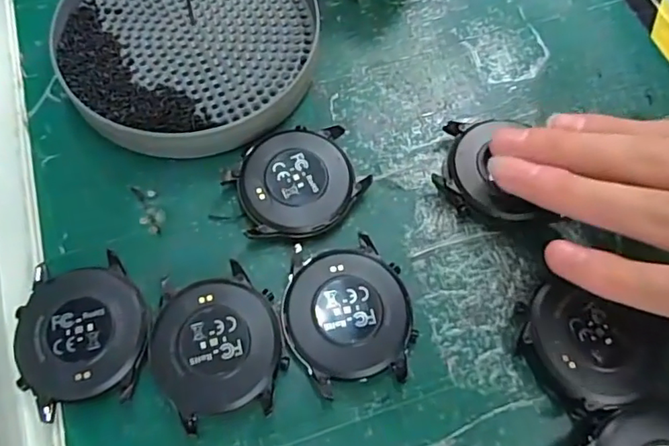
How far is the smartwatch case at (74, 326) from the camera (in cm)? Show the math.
Edge pixels: (46, 266), (46, 423)
Physical span ~ 5.5 cm
Span in pixels = 423 - 266 = 157 px
Focal length ~ 540 px
Depth = focal length * physical span / span in pixels = 540 * 5.5 / 157 = 18.9 cm
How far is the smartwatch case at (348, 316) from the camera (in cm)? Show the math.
Edge pixels: (359, 233), (359, 381)
Physical span ~ 5.2 cm
Span in pixels = 381 - 233 = 148 px
Depth = focal length * physical span / span in pixels = 540 * 5.2 / 148 = 19.0 cm
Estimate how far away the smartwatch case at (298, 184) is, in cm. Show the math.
Edge pixels: (224, 184), (371, 183)
Physical span ~ 5.8 cm
Span in pixels = sqrt((371 - 224)**2 + (184 - 183)**2) = 147 px
Depth = focal length * physical span / span in pixels = 540 * 5.8 / 147 = 21.3 cm
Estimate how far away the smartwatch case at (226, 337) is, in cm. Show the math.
Edge pixels: (203, 280), (268, 414)
Physical span ~ 5.2 cm
Span in pixels = sqrt((268 - 203)**2 + (414 - 280)**2) = 149 px
Depth = focal length * physical span / span in pixels = 540 * 5.2 / 149 = 18.8 cm
